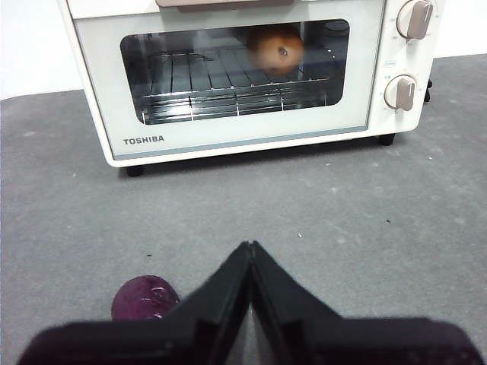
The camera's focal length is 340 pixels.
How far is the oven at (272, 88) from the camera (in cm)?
35.8
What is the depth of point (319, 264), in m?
0.28
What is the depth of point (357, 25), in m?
0.34
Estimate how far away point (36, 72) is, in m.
0.69
